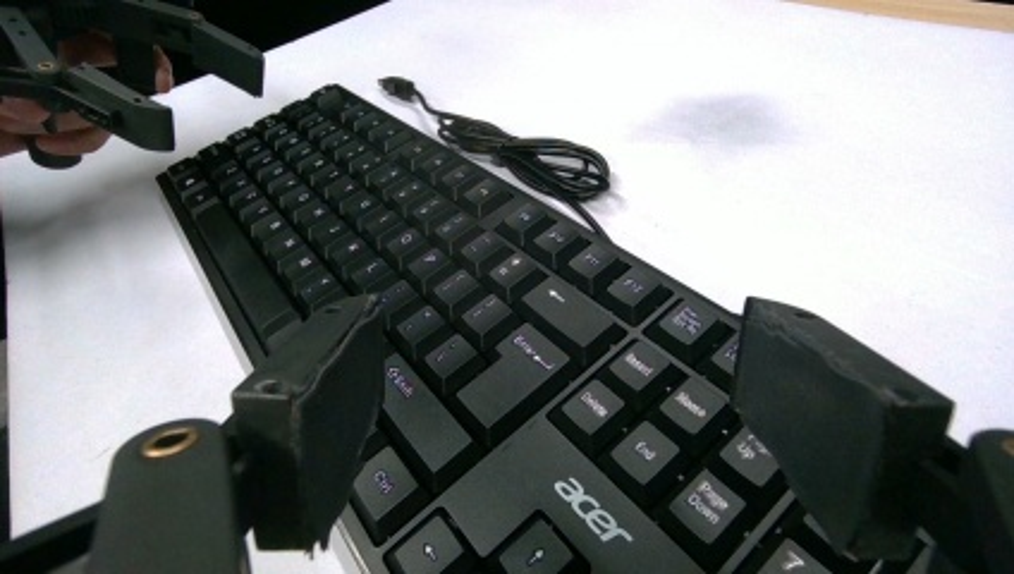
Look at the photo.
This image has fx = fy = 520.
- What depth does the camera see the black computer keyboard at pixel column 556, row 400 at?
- 6 inches
